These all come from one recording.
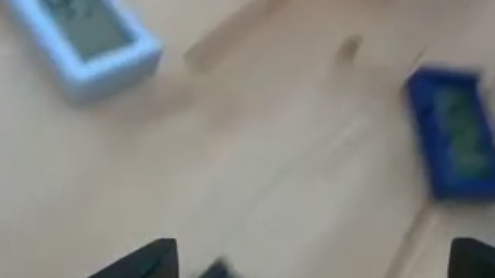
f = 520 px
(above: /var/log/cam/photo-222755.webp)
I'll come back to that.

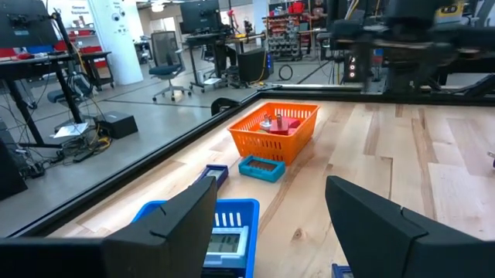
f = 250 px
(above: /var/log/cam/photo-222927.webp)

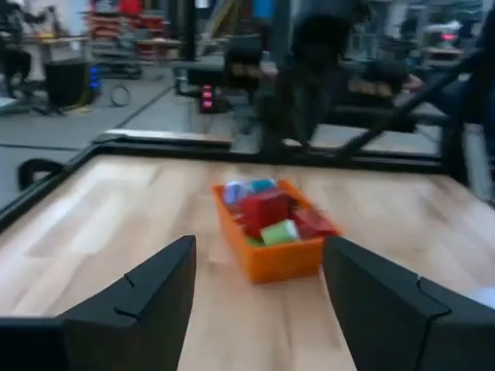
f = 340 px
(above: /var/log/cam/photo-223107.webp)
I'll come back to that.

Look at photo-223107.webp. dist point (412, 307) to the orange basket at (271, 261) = 0.298 metres
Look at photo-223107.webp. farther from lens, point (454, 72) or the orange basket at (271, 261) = point (454, 72)
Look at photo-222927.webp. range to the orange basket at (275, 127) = 0.430 metres
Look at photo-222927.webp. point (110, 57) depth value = 5.122 metres
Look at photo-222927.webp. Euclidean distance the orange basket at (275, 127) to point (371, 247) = 0.361 metres
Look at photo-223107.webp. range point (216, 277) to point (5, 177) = 2.635 metres
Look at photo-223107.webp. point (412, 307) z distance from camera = 0.064 metres
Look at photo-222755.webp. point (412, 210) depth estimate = 0.211 metres
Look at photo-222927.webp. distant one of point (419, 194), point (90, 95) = point (90, 95)
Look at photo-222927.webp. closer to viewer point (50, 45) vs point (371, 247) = point (371, 247)
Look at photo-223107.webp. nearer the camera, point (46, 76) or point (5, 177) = point (5, 177)
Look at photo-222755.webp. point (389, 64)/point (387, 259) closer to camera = point (387, 259)
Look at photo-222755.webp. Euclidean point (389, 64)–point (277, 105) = 0.068 metres
